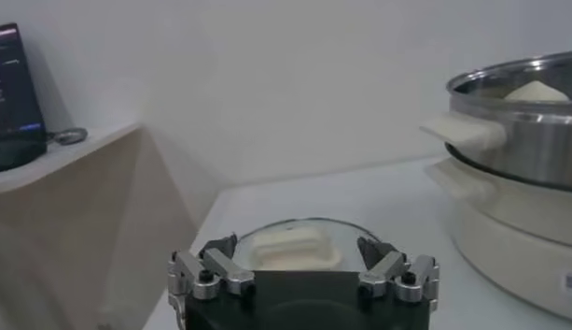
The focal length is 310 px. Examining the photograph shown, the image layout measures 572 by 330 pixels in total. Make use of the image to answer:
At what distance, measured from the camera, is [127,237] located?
0.878 m

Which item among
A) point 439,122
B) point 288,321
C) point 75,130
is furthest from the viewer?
point 75,130

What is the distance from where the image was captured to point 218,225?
1.998 ft

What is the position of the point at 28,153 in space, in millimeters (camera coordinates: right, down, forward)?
(-437, -19, 517)

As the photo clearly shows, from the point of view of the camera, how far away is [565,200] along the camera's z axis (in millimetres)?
248

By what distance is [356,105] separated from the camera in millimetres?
684

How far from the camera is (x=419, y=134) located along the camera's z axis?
2.267ft

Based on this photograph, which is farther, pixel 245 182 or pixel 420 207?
pixel 245 182

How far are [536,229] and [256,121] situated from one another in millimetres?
557

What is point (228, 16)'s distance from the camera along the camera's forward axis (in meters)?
0.648

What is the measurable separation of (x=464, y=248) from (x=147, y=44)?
71.9cm

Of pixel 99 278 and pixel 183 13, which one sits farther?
pixel 99 278

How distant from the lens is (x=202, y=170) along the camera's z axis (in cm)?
77.9

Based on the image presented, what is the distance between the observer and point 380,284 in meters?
0.145

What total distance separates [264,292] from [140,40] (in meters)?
0.708

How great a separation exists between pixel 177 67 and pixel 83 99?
26.1 centimetres

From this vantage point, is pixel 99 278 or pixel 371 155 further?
pixel 99 278

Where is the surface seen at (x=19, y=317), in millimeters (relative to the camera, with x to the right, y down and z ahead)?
(-913, 520, 1042)

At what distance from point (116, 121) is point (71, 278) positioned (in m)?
0.565

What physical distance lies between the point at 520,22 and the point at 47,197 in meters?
1.218

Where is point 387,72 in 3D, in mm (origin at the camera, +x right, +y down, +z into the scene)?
(217, -197, 653)

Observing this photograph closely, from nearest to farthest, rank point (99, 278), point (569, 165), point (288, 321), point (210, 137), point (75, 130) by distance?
point (288, 321) < point (569, 165) < point (75, 130) < point (210, 137) < point (99, 278)

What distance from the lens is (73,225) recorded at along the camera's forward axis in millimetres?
883
